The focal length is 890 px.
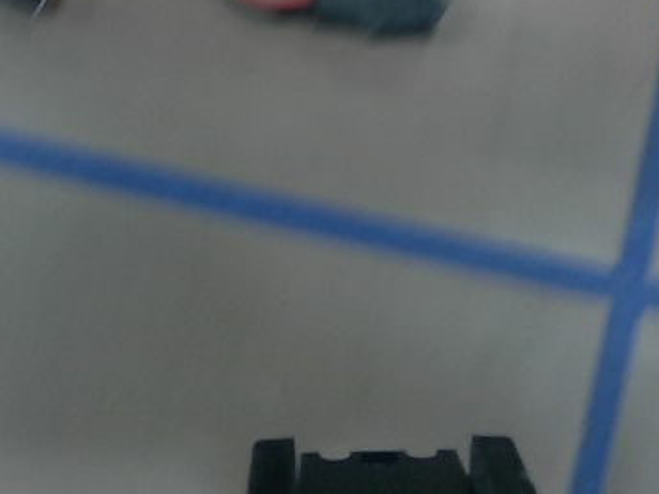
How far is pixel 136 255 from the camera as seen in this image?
268mm

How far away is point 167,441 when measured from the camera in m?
0.270

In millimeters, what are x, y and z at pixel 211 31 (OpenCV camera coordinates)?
(-36, -66, 268)

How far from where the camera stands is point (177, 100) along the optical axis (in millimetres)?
268

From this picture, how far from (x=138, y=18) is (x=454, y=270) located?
0.124m

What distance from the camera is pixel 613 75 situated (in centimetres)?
27.4

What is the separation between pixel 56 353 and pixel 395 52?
13.7cm

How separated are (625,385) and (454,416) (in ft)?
0.173

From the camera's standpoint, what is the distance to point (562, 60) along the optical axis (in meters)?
0.273

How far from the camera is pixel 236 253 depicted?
270 millimetres

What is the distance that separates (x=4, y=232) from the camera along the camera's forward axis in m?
0.266

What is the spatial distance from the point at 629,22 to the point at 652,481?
0.140m

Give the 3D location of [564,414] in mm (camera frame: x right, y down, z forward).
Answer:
(71, 50, 275)

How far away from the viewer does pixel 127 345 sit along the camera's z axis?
26.9 centimetres

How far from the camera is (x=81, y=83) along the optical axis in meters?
0.267

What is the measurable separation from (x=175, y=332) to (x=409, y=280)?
0.237ft

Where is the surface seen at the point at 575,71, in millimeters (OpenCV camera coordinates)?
(76, -54, 273)

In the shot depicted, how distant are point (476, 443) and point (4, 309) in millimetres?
164
